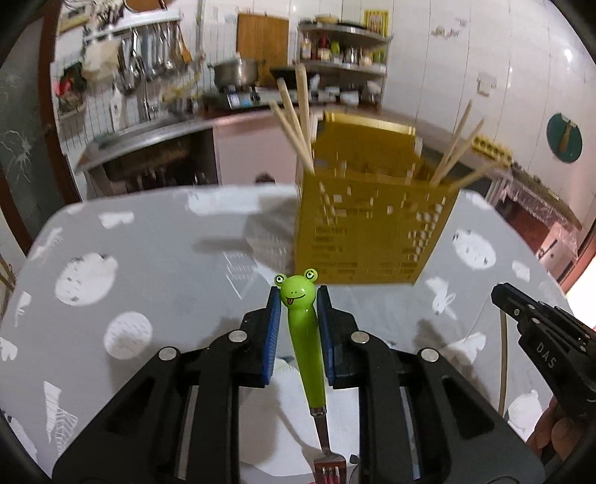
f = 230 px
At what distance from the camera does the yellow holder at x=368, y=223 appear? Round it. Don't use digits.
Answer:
Twenty centimetres
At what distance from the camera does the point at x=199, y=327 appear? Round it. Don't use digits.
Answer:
Twenty centimetres
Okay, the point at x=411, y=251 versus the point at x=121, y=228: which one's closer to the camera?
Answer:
The point at x=411, y=251
